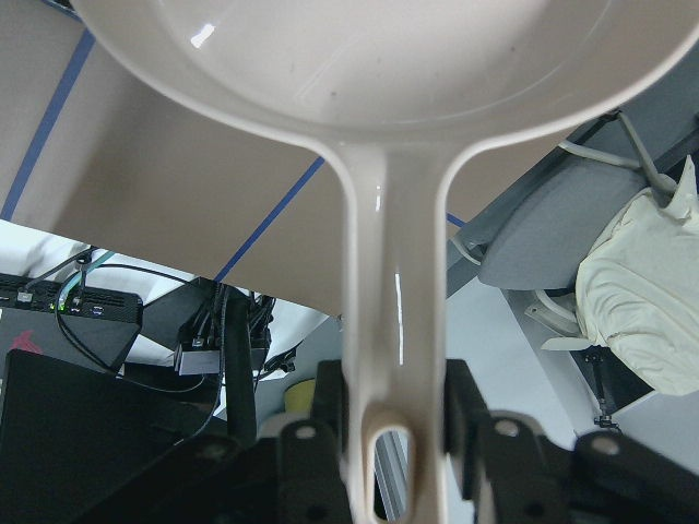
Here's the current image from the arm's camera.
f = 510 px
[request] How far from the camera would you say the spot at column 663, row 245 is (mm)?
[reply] Roughly 1403mm
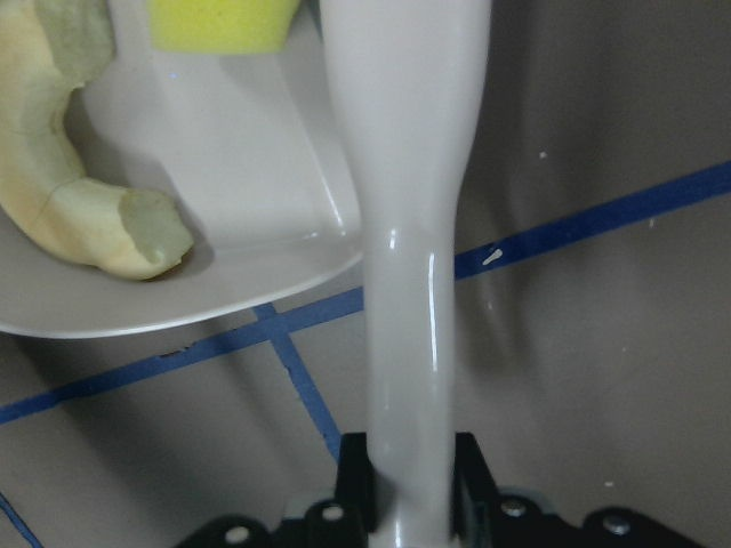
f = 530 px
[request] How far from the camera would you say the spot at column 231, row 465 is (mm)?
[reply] Roughly 267mm
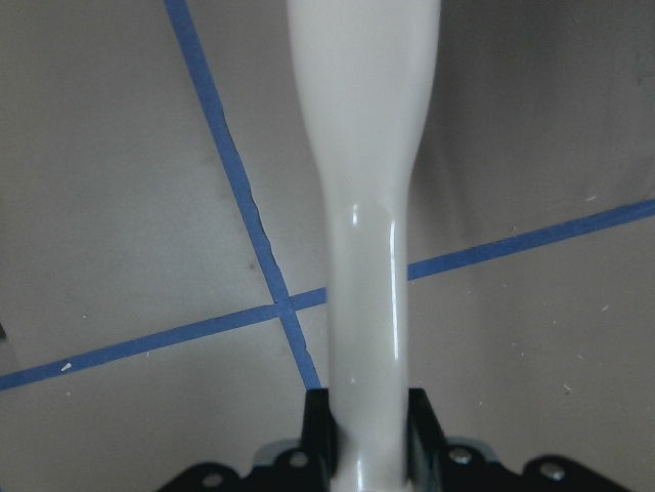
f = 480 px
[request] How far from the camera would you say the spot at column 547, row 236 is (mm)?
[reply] Roughly 262mm
